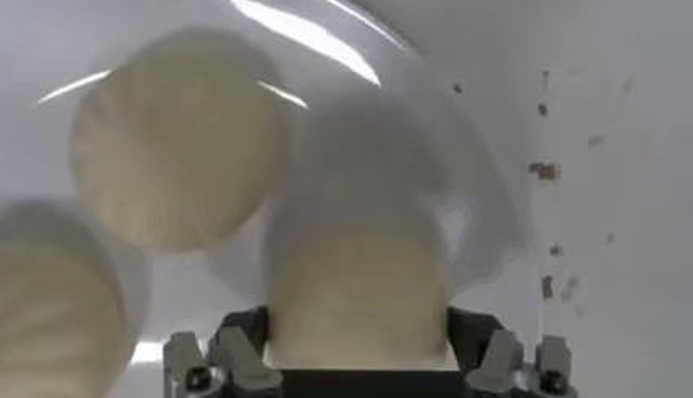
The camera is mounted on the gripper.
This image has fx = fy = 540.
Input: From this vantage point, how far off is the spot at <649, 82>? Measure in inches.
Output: ~10.4in.
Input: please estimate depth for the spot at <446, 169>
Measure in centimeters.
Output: ~23.8cm.
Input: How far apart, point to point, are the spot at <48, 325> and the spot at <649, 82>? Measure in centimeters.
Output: ~28.8cm.
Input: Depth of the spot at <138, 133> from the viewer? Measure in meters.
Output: ~0.203m.
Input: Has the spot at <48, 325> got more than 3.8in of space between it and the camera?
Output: Yep.
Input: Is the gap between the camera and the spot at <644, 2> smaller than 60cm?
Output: Yep.
